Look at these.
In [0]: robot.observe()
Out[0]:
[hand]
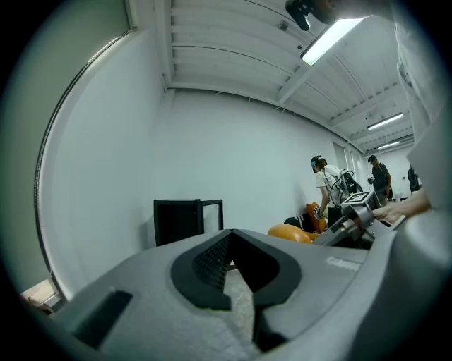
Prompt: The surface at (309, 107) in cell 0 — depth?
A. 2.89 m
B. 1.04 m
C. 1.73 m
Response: C

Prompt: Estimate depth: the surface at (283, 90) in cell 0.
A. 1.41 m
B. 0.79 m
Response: A

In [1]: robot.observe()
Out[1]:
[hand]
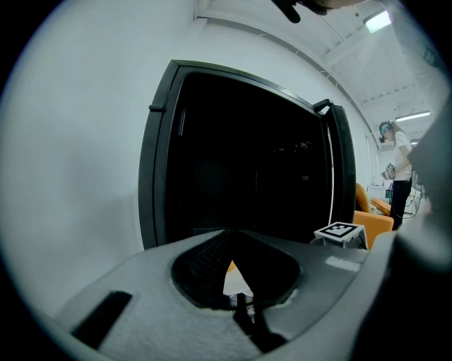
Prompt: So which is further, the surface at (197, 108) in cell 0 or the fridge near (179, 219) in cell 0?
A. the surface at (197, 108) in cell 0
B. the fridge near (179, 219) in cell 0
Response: A

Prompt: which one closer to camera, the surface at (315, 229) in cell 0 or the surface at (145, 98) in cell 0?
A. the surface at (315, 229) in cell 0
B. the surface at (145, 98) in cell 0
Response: B

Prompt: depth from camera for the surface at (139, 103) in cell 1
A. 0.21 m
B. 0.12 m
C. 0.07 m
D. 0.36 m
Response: D

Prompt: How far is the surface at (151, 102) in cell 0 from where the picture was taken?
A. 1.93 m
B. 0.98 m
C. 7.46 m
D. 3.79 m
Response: B

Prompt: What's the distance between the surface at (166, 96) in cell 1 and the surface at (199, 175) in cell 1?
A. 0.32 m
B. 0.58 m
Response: A

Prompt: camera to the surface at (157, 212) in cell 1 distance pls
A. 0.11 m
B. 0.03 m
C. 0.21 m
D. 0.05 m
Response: A

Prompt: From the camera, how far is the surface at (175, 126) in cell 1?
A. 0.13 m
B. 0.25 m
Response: A

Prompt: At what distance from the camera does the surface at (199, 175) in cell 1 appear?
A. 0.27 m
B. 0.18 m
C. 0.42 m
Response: C

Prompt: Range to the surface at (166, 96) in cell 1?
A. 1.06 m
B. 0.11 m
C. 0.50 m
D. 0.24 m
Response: B

